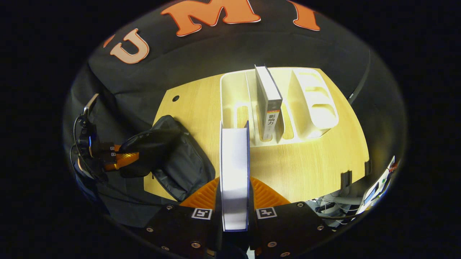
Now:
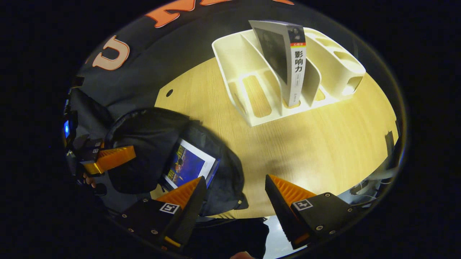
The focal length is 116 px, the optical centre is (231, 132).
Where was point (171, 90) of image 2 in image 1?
[177, 96]
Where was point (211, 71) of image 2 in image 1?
[215, 89]
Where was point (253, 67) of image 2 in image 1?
[248, 99]
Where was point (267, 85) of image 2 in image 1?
[253, 117]
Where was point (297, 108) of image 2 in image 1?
[268, 142]
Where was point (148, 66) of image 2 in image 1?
[162, 69]
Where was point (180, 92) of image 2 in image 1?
[185, 101]
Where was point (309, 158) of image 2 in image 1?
[265, 176]
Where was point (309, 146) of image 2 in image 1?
[267, 169]
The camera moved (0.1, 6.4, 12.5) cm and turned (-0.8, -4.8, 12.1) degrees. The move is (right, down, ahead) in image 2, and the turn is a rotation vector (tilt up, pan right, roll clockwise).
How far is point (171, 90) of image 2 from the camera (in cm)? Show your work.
Same point in image 1: (177, 96)
Lens distortion: too large to triangulate
Depth ≈ 53.1 cm
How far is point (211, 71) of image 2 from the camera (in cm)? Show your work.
Same point in image 1: (215, 89)
Lens distortion: too large to triangulate
Depth ≈ 43.8 cm
